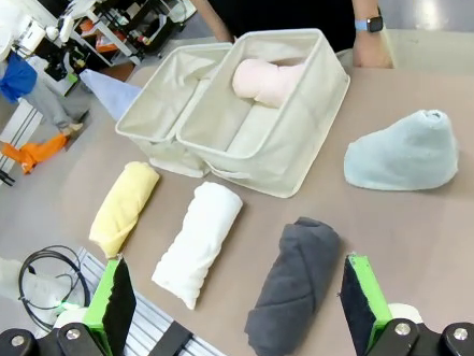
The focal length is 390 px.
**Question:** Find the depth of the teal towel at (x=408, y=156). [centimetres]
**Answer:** 47.1 cm

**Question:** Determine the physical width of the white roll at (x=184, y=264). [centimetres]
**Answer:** 7.8 cm

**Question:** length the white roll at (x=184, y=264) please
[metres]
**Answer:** 0.205 m

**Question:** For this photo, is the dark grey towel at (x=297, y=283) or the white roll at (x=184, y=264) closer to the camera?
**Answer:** the dark grey towel

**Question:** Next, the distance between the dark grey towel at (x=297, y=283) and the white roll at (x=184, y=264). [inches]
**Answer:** 8.4 in

